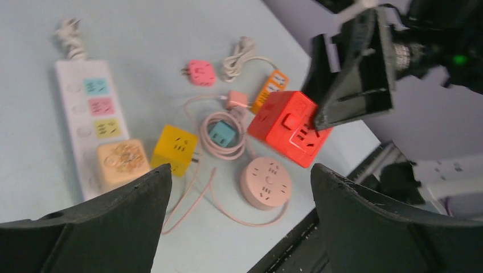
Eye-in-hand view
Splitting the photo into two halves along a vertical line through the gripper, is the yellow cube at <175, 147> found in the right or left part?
left
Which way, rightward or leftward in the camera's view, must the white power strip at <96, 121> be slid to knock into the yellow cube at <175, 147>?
rightward
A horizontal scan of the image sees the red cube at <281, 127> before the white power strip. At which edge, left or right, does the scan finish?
left
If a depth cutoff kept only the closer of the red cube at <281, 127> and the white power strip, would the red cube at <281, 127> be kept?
yes
